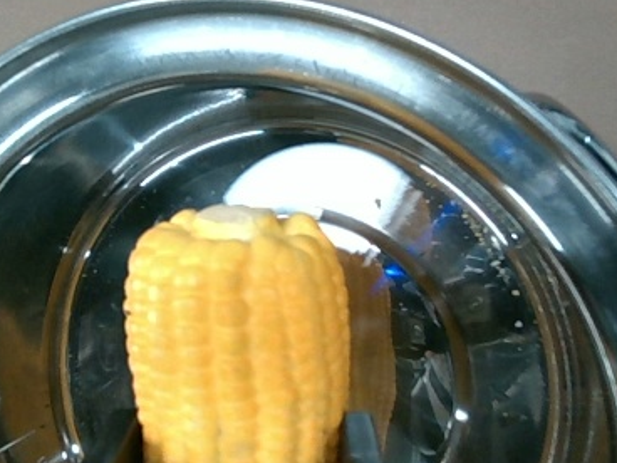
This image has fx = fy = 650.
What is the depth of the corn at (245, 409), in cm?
14.5
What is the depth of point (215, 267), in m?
0.136
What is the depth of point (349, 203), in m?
0.221
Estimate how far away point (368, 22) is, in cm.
14.3
